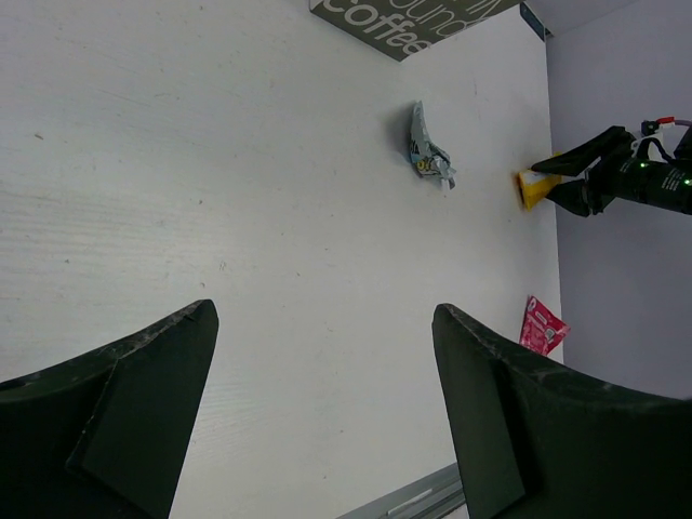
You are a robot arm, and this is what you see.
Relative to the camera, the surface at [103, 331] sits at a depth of 23.4 cm.
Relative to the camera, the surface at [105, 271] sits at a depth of 23.7 cm.
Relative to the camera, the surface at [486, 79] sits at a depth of 59.2 cm.
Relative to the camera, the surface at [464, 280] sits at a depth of 51.0 cm.
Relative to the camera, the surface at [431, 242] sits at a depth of 46.6 cm.
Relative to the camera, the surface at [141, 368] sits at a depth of 9.4 cm.
